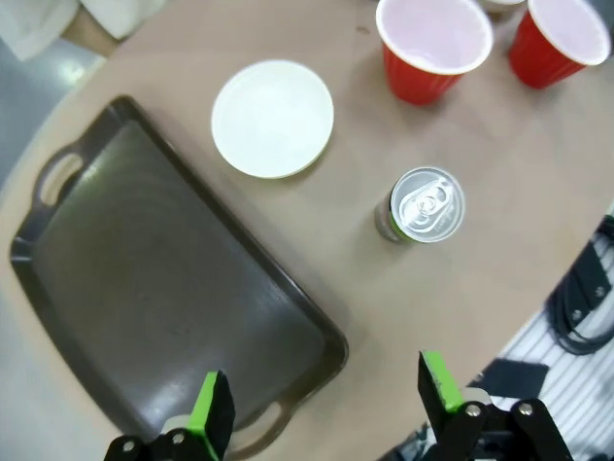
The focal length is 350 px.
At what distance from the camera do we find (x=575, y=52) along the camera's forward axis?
0.22 metres

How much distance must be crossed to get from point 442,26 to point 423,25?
1.7 centimetres

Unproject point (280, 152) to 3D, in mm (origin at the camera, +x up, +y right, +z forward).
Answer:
(70, -24, 308)

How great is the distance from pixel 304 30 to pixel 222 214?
0.23 meters

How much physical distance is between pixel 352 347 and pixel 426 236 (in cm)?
16.4

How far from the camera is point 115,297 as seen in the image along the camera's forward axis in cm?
36.2

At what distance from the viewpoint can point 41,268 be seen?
0.38m

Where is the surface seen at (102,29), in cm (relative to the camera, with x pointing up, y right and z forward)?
(31.6, -32.0, 42.2)

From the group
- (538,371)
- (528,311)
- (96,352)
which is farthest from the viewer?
(538,371)

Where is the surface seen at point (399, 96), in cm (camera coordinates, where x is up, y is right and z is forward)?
(13.8, 9.5, 33.7)

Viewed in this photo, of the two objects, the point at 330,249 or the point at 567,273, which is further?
the point at 567,273

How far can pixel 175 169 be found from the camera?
36.0 cm

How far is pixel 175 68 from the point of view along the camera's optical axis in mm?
369

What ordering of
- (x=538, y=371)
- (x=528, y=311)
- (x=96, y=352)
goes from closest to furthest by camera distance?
(x=528, y=311), (x=96, y=352), (x=538, y=371)

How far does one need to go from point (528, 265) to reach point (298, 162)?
10.29 inches

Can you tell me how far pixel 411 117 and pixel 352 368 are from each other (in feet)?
0.86

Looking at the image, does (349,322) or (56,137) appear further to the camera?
(56,137)

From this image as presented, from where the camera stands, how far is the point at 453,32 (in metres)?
0.25

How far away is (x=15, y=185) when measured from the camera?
1.281 feet

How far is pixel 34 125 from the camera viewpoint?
1.34m

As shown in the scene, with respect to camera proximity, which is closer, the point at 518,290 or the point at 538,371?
the point at 518,290

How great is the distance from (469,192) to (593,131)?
20.4cm

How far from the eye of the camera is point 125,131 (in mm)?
370
